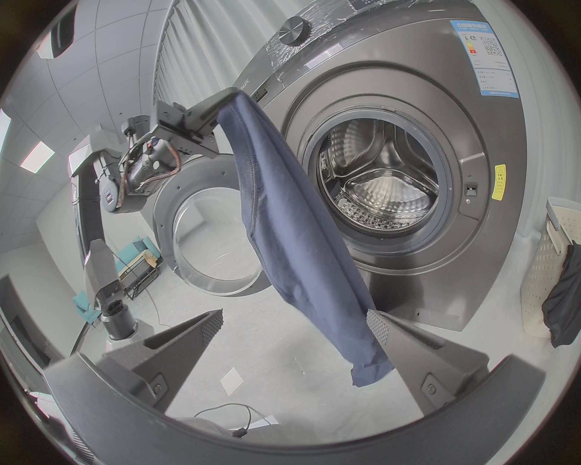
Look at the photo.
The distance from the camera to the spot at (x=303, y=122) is 290 millimeters.
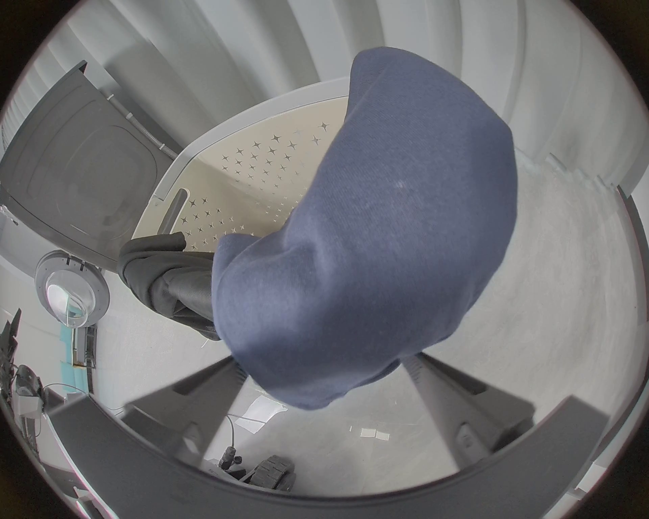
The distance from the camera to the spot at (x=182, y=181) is 267 millimeters.
